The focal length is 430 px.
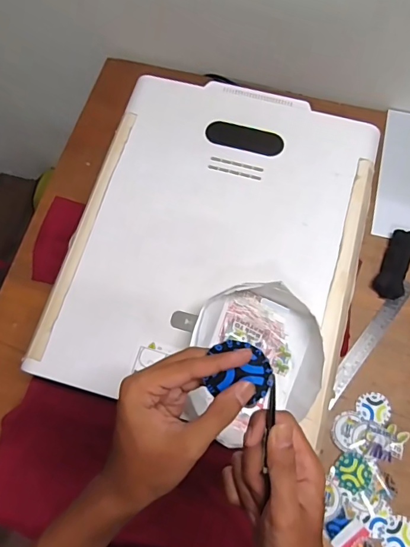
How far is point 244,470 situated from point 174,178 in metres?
0.44

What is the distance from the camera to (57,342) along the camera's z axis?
0.58 m

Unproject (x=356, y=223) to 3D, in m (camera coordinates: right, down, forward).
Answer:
(0.222, -0.073, 0.629)

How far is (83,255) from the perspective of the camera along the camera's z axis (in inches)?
24.36

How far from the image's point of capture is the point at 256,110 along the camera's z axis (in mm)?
692

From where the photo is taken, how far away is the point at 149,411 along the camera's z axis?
12.64 inches

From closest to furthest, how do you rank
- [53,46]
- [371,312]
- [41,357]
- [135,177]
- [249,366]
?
[249,366] < [41,357] < [135,177] < [371,312] < [53,46]

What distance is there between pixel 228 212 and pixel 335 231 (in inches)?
6.17

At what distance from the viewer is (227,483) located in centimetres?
36.9

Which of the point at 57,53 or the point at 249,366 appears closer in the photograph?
the point at 249,366

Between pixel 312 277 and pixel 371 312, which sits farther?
pixel 371 312

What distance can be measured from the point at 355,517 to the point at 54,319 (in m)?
0.53

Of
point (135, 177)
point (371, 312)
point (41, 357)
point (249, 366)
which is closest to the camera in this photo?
point (249, 366)

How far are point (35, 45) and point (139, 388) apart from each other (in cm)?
202.5

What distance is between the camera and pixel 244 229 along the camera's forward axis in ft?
2.07

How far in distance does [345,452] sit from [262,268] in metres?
0.33

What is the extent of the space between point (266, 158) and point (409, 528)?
597 mm

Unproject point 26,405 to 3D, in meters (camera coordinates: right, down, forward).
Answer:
(-0.268, 0.197, 0.646)

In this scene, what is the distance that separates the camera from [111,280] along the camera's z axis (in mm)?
616

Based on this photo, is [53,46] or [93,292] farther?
[53,46]

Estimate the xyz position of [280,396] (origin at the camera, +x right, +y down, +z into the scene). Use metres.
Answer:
(0.096, 0.156, 0.550)

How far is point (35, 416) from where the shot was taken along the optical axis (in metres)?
0.64

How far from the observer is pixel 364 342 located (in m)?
0.74
